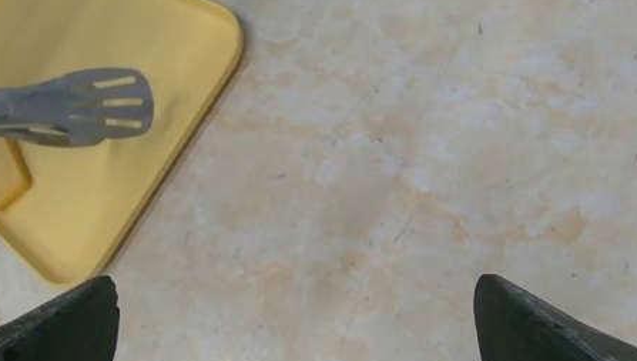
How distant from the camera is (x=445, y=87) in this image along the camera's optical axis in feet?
1.152

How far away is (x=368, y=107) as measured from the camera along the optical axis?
366mm

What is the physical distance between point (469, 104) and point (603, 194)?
8.5 cm

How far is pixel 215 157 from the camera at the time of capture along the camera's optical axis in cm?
39.9

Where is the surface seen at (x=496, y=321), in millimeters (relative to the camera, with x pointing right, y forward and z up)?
(38, 131, -30)

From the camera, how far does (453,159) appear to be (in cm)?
33.4

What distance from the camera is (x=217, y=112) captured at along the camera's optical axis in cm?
41.1

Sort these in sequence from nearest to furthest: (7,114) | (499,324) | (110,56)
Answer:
(499,324) < (7,114) < (110,56)

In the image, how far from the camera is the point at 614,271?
28.4 centimetres

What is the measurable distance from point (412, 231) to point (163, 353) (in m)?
0.166

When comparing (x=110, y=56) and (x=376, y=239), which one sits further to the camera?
(x=110, y=56)

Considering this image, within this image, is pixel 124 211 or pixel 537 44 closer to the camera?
pixel 537 44

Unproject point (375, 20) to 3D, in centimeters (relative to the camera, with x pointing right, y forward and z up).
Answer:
(3.5, 38.6, 9.8)

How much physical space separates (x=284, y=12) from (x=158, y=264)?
185mm

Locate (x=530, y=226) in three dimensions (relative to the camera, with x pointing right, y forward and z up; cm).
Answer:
(10.5, 30.6, -2.3)

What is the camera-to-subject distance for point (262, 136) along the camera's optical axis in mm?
389

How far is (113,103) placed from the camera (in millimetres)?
395

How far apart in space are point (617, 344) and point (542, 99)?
0.246 m

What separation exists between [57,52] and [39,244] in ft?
0.529

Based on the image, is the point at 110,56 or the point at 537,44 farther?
the point at 110,56

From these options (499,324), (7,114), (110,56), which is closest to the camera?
(499,324)

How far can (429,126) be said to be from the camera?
34.7 centimetres

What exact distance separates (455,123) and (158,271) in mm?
202
